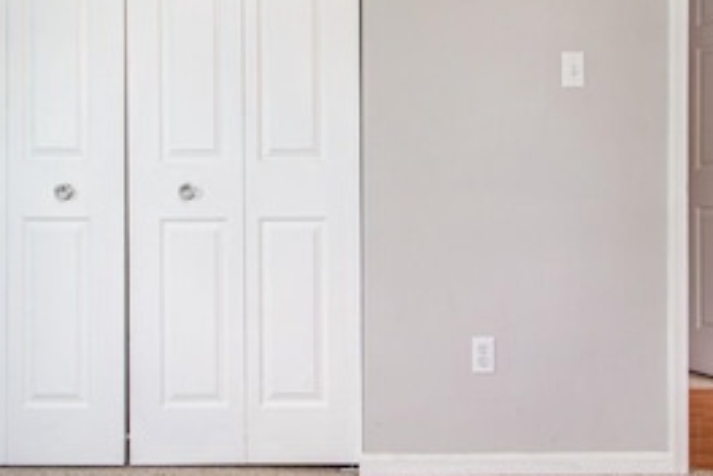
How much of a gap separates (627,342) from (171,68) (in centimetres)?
175

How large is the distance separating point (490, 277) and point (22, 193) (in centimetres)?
156

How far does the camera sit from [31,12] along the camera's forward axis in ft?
9.70

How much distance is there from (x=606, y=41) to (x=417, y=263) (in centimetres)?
95

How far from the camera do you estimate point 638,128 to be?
303 centimetres

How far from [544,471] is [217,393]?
1.10 metres

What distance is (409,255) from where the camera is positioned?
3.01 m

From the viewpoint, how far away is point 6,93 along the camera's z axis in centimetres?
296

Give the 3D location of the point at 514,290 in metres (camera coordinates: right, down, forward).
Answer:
(0.51, 0.17, 3.02)

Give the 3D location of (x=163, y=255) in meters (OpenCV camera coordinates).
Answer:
(-0.64, 0.06, 3.01)

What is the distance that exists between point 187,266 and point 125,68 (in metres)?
0.68

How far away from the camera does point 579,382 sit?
3.03 metres

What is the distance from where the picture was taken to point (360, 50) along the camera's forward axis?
2996mm

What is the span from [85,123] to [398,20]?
1.08 metres

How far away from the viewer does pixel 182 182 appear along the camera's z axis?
301 centimetres

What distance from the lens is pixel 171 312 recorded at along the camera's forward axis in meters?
3.02

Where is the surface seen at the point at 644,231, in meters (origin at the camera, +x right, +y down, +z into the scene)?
(0.94, -0.02, 3.04)

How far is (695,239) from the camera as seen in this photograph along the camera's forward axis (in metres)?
4.83
